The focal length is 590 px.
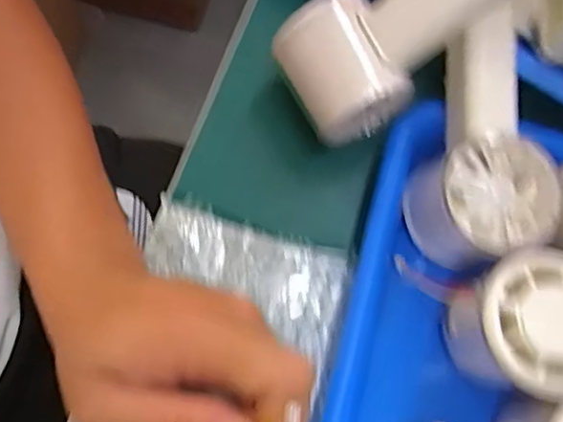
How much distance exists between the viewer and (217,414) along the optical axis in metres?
0.204

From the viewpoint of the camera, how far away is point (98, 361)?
0.701 ft

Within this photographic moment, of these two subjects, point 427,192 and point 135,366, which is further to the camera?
point 427,192

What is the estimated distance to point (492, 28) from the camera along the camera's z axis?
295mm

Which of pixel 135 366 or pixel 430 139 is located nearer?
pixel 135 366

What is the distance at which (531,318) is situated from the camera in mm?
262

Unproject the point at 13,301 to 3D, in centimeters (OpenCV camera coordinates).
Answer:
(-17.9, 6.1, 38.3)

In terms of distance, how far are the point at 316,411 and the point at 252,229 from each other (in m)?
0.099

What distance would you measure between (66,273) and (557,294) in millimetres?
219

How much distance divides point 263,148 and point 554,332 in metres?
0.193

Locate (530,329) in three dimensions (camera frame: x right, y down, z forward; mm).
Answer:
(105, 50, 260)

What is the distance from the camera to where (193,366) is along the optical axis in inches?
8.26

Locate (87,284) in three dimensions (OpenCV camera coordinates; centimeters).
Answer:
(-8.9, 3.4, 26.5)

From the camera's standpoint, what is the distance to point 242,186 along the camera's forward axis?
38.8 centimetres

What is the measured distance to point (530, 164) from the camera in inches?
11.12

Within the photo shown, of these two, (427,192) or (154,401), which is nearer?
(154,401)

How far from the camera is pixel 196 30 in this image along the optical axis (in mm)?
1117

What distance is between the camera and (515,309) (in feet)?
0.858

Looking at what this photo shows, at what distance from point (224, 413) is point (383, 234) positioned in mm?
155

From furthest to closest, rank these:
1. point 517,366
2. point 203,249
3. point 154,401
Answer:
point 203,249 → point 517,366 → point 154,401

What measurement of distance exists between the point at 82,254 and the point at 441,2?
207 mm

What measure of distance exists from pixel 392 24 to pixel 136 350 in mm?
202

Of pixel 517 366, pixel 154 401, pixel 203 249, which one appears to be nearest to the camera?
pixel 154 401
